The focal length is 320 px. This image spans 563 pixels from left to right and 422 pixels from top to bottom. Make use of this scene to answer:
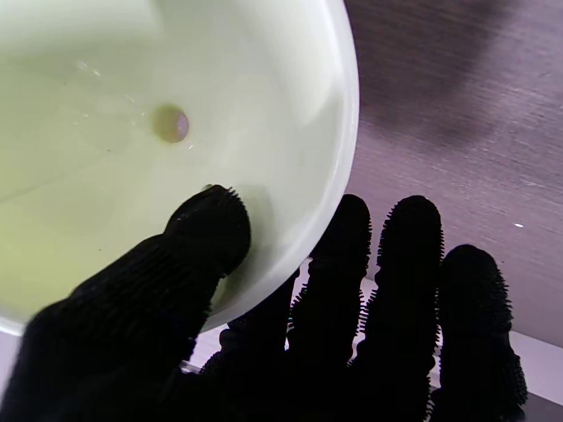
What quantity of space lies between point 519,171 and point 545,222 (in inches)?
1.84

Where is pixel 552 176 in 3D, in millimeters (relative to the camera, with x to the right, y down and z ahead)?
(103, -13, 117)

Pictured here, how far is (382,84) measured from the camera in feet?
0.355

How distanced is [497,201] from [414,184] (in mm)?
38

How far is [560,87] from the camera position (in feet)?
0.277

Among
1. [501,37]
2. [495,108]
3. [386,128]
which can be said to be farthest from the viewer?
[386,128]

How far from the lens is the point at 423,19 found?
0.083 metres

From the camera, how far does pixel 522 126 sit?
0.333 feet

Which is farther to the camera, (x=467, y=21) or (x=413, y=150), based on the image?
(x=413, y=150)

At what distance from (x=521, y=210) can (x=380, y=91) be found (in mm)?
96

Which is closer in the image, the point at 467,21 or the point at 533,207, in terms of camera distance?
the point at 467,21

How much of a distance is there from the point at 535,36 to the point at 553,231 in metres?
0.119

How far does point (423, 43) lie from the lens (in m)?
0.089

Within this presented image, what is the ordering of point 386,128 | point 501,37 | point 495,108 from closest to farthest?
point 501,37, point 495,108, point 386,128

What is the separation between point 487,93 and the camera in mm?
95

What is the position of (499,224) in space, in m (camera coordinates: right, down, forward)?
(0.117, 0.007, 0.166)

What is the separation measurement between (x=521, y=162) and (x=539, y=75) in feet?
0.140

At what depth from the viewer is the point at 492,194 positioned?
0.471 feet

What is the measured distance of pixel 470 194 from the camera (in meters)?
0.150

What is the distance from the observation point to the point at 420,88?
10.4 centimetres

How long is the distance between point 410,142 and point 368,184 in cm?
5.1

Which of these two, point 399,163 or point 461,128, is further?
point 399,163

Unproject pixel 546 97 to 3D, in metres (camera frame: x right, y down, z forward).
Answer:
(0.076, -0.032, 0.089)
